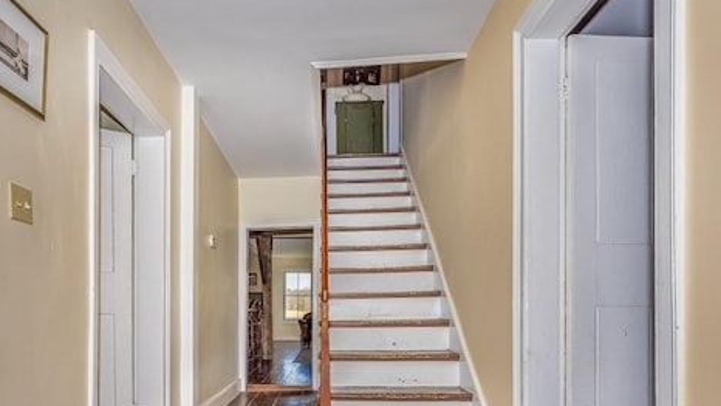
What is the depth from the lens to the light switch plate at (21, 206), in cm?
160.9
